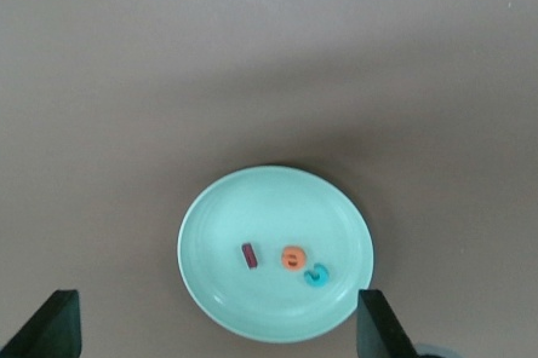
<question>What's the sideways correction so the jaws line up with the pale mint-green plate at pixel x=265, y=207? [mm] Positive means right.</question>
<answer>26</answer>
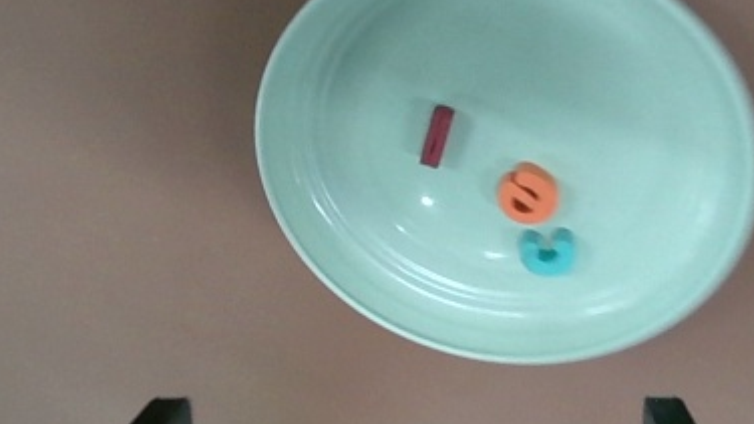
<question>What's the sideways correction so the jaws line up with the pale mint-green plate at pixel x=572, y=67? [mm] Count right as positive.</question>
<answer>50</answer>
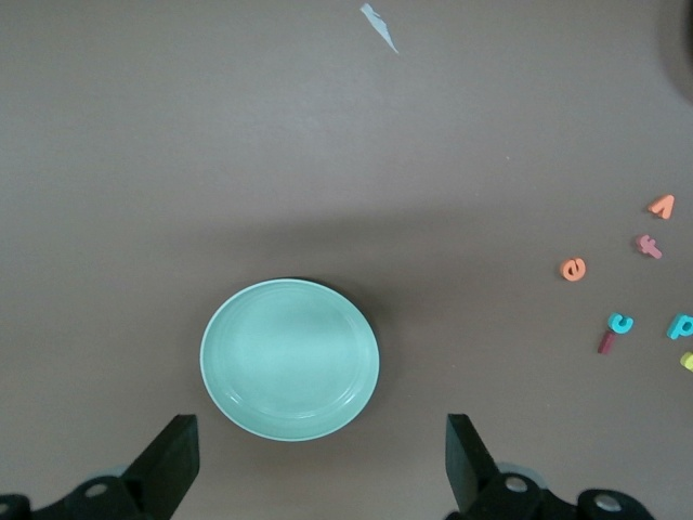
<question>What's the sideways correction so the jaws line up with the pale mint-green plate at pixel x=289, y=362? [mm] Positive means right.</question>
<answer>-60</answer>
